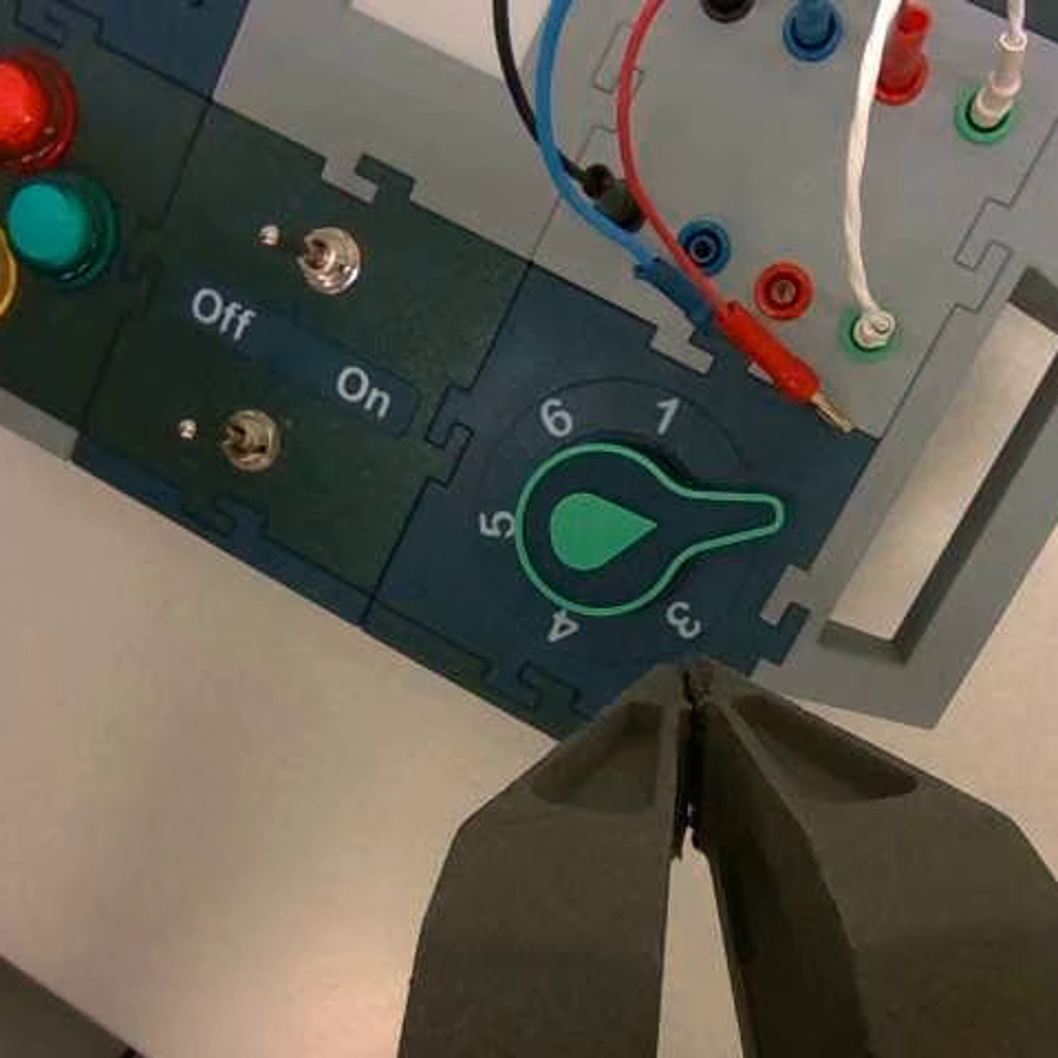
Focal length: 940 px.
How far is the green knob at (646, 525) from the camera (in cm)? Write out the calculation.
Real size: about 3.6 cm
Edge pixels: (616, 615), (665, 471)
Size in the image = sqrt((665 - 616)^2 + (615 - 471)^2) = 152 px
Distance from the camera = focal length * real size / size in the image = 940 * 3.6 / 152 = 22.3 cm
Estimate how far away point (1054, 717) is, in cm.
30.8
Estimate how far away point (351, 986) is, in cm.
36.1
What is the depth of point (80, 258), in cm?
24.9
